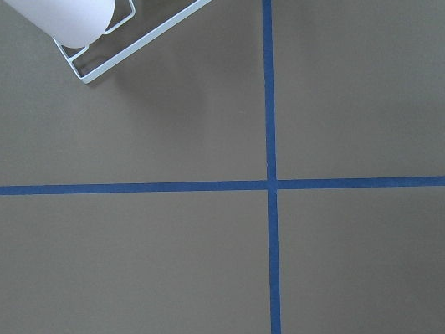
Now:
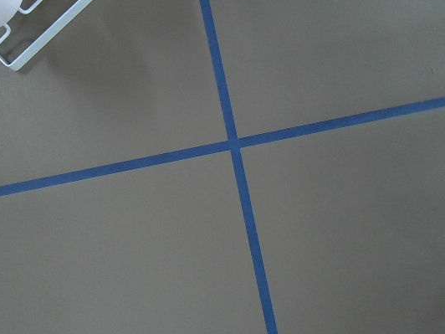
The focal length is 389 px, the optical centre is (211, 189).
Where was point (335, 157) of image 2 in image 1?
[367, 215]
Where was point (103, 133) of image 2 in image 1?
[153, 153]
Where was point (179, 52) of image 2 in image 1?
[236, 91]
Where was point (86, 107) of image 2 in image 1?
[142, 127]
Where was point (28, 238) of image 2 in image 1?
[68, 236]
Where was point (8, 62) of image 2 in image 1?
[81, 75]
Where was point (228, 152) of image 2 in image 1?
[265, 192]
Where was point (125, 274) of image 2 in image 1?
[149, 287]
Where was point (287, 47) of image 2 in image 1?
[338, 102]
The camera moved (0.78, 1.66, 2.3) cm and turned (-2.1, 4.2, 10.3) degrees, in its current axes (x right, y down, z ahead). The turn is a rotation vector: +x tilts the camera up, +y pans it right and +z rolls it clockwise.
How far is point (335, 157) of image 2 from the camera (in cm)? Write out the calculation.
Match in image 1: (367, 215)
Lens distortion: small
Without the rotation = (367, 215) rotated by (2.1, -4.2, -10.3) degrees = (336, 175)
Disparity in y = 175 - 157 = 18 px
Pixels from centre = 175 - 189 = -14 px
Depth = (focal length · move down - pixels from centre · move ahead) / disparity = (389 · 1.66 - (-14) · 2.3) / 18 = (645.74 - (-32.2)) / 18 = 677.94 / 18 = 37.7 cm
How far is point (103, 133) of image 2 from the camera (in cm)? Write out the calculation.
Match in image 1: (153, 153)
Lens distortion: small
Without the rotation = (153, 153) rotated by (2.1, -4.2, -10.3) degrees = (116, 152)
Disparity in y = 152 - 133 = 19 px
Pixels from centre = 152 - 189 = -37 px
Depth = (focal length · move down - pixels from centre · move ahead) / disparity = (389 · 1.66 - (-37) · 2.3) / 19 = (645.74 - (-85.1)) / 19 = 730.84 / 19 = 38.5 cm
